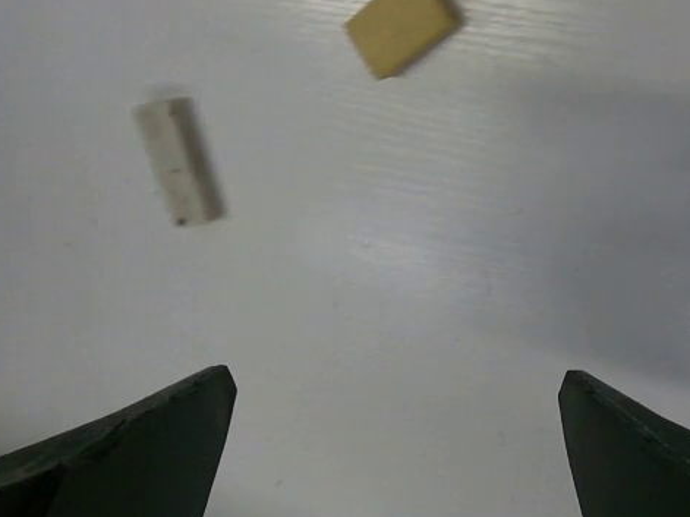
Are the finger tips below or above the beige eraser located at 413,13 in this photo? Below.
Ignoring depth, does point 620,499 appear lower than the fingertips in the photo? Yes.
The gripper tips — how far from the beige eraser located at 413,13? ~0.122 meters.
